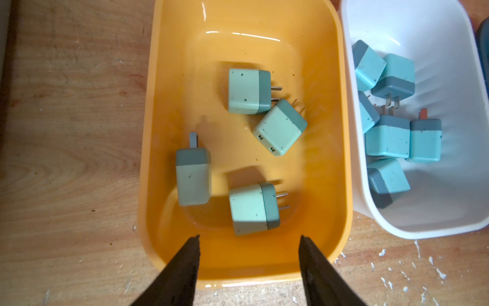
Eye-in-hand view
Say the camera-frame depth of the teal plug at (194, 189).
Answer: About 14.8 cm
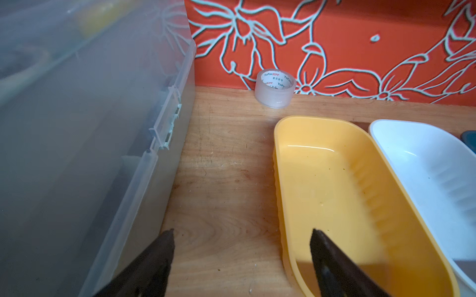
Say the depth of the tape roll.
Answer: About 38.2 cm
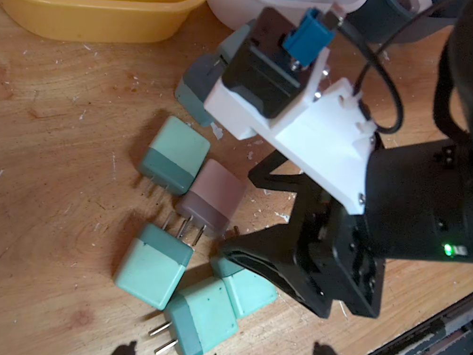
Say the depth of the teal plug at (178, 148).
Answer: About 24.2 cm
